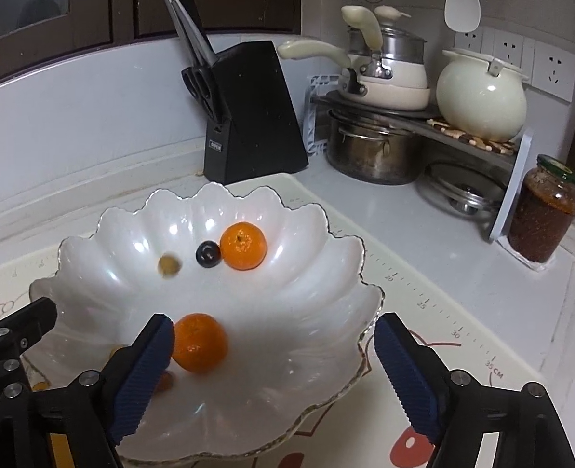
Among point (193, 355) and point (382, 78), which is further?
point (382, 78)

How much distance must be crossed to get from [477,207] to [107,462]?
18.85 inches

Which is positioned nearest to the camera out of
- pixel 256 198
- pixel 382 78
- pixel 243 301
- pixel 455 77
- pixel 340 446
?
pixel 340 446

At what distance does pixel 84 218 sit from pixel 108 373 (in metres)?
0.428

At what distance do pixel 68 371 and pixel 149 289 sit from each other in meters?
0.130

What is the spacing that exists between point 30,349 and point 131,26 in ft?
1.690

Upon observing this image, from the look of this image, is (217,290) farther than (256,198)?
No

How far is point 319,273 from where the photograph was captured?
0.271 meters

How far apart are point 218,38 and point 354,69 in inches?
9.78

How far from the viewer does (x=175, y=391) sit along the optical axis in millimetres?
191

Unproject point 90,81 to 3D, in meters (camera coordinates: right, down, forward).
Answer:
(-0.302, -0.239, 0.341)

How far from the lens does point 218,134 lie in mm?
433

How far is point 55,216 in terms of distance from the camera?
0.390 metres

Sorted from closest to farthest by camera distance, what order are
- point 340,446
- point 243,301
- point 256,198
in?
point 340,446 < point 243,301 < point 256,198

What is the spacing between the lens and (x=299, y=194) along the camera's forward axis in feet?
1.506

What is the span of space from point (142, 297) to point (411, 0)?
0.715 metres

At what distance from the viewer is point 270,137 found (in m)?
0.456

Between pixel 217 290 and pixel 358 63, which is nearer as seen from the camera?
pixel 217 290

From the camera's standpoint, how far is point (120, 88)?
37.8 centimetres

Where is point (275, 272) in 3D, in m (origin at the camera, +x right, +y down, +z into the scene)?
(-0.012, 0.039, 0.298)

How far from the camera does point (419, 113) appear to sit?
0.442m

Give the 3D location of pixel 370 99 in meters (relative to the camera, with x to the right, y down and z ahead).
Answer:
(0.139, -0.222, 0.445)

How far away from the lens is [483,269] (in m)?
0.331
